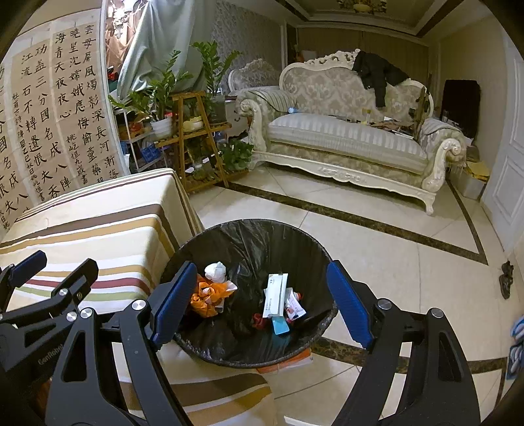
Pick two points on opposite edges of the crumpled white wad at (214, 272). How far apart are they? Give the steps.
True span ≈ 3.9 cm
Edges: (204, 273), (226, 272)
Span in the image = sqrt((226 - 204)^2 + (273 - 272)^2) = 22 px
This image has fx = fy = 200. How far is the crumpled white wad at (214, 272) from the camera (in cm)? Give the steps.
Depth = focal length * true span / span in the image = 200 * 3.9 / 22 = 35.5 cm
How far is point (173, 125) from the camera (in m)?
1.183
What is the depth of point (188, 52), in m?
1.149
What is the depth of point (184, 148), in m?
1.295
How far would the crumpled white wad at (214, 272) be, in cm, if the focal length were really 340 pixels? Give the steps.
Depth = focal length * true span / span in the image = 340 * 3.9 / 22 = 60.3 cm
